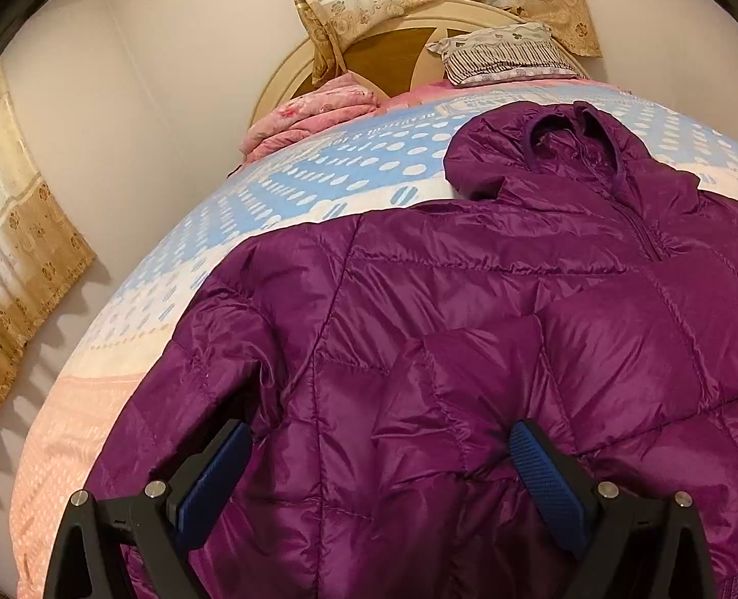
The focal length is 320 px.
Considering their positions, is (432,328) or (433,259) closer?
(432,328)

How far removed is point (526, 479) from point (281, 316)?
125 mm

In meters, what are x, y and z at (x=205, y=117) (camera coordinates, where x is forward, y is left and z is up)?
(1.570, 1.039, 1.186)

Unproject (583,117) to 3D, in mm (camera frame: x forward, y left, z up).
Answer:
(239, -225, 205)

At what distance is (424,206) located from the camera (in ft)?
0.620

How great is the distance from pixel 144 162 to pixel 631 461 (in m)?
2.284

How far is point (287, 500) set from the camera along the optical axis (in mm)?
92

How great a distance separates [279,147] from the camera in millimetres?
1104

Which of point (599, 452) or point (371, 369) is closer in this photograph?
point (599, 452)

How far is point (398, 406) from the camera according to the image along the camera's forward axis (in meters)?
0.101

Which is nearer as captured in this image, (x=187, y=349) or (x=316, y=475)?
(x=316, y=475)

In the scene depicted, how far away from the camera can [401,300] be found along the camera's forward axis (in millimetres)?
137

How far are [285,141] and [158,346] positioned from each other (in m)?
1.048

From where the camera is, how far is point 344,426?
4.15 inches

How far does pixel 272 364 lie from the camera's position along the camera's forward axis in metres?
0.131

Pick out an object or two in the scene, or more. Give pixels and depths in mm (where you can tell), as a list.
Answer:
- beige curtain (13, 264)
- purple hooded puffer jacket (478, 311): 125 mm

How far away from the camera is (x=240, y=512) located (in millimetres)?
93

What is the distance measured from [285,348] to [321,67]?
1.599 metres
